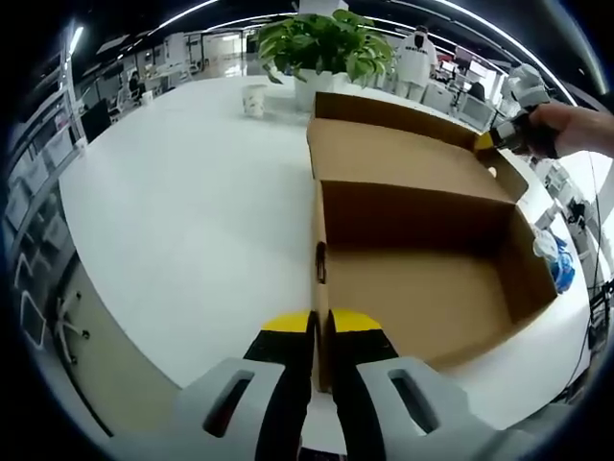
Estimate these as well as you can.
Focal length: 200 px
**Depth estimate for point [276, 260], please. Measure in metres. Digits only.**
0.214

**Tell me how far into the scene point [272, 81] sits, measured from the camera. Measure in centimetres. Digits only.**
50.1

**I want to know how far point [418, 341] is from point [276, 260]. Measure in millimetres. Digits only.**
170

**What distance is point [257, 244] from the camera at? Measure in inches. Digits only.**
8.9

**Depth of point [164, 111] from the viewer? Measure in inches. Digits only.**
23.0

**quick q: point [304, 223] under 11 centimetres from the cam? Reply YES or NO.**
NO

